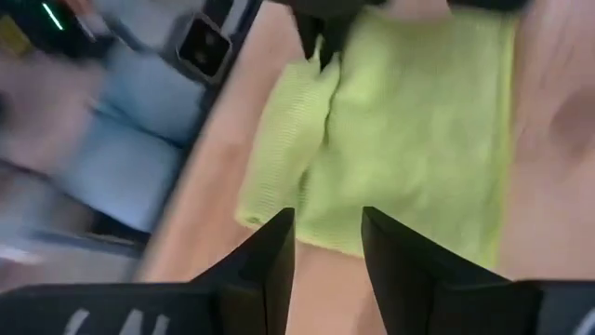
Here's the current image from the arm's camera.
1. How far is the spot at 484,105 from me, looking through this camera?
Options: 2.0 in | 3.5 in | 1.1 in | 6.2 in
6.2 in
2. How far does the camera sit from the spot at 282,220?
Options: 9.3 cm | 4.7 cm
9.3 cm
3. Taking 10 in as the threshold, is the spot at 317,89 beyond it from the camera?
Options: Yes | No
No
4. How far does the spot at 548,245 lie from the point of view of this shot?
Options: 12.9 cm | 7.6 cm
12.9 cm
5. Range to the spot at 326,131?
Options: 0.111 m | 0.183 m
0.183 m
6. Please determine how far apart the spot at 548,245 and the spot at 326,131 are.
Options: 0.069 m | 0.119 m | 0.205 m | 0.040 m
0.119 m
